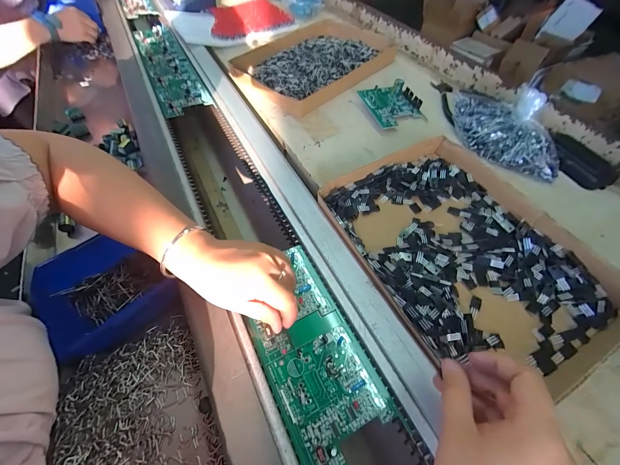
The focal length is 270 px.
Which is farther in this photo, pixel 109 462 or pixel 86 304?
pixel 86 304

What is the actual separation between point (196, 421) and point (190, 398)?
23 mm

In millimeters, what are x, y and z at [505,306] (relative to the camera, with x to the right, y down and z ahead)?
(220, 83, 302)

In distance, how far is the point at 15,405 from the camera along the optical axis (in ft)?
0.59

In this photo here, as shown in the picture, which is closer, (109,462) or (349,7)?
(109,462)

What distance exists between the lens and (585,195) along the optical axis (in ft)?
1.26

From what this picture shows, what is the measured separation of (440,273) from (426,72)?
0.51 meters

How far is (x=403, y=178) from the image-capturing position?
39.6 cm

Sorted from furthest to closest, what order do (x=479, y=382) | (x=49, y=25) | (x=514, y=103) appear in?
(x=49, y=25) > (x=514, y=103) > (x=479, y=382)

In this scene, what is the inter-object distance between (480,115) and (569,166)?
0.15 meters

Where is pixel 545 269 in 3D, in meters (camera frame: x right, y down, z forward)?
(0.274, 0.043, 0.313)

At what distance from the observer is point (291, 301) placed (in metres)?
0.24

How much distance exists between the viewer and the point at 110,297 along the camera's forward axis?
12.88 inches

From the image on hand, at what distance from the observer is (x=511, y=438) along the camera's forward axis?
5.70 inches

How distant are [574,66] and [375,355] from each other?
110.24 inches

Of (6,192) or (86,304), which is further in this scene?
(86,304)

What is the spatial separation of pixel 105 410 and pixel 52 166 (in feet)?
0.81

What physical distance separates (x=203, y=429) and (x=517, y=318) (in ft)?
1.14

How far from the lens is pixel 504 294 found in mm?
308

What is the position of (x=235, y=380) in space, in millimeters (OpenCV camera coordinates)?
(-67, 133, 241)

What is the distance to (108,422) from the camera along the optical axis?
0.27m

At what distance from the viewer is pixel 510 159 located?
408mm

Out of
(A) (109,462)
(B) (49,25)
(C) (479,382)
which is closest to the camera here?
(C) (479,382)
